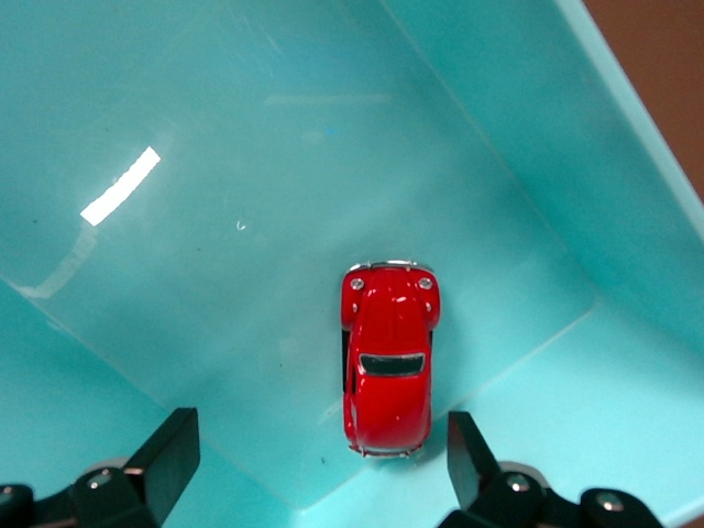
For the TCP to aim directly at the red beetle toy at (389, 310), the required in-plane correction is three centimetres to the right and four centimetres up.
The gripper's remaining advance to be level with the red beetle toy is three centimetres.
